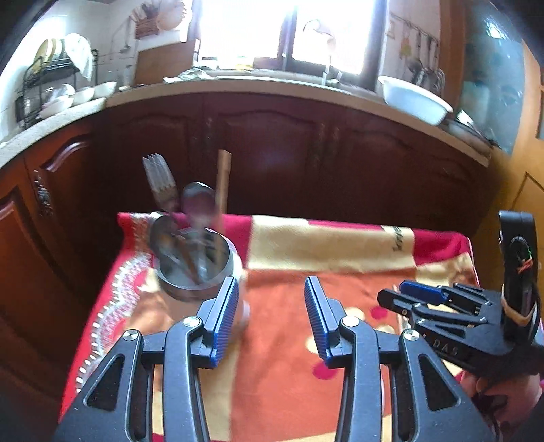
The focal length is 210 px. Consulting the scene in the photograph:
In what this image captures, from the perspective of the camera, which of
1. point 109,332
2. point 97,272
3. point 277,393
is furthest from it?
point 97,272

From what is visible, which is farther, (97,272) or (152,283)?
(97,272)

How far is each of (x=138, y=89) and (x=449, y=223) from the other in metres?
1.519

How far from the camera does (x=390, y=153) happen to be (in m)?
0.644

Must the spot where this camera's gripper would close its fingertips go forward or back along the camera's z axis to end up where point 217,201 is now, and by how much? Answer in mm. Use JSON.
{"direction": "forward", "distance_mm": 83}

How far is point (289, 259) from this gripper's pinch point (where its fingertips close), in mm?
221

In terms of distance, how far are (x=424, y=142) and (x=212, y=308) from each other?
0.881 meters

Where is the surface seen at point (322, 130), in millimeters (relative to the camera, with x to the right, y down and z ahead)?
(162, -315, 610)

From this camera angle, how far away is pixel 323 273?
1.142 ft

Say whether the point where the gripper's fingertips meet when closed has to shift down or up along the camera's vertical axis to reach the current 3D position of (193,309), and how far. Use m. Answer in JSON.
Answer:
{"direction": "down", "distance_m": 0.041}

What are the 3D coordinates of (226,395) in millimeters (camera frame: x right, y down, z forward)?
(-55, 198, 187)

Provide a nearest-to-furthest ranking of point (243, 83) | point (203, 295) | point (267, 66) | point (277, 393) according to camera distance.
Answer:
point (203, 295)
point (277, 393)
point (243, 83)
point (267, 66)

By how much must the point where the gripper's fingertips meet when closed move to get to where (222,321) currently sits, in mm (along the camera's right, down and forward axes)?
(-21, 6, -47)

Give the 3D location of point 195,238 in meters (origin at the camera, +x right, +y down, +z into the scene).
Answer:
(-0.080, 0.010, 0.209)

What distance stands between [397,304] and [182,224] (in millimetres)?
338

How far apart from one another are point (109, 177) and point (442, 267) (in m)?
1.148

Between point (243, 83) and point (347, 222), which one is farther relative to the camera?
point (347, 222)

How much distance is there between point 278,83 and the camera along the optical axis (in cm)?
50.6

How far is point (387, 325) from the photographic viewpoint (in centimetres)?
27.6

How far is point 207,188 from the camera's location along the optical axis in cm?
20.5

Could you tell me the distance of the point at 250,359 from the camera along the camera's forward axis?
229mm

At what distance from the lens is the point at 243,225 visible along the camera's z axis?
0.351 m

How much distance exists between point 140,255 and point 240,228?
208mm

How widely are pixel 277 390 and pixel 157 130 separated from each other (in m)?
0.769

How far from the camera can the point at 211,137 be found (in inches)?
24.43

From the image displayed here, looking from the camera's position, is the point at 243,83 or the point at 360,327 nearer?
the point at 360,327

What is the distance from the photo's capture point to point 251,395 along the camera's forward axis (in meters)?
0.190
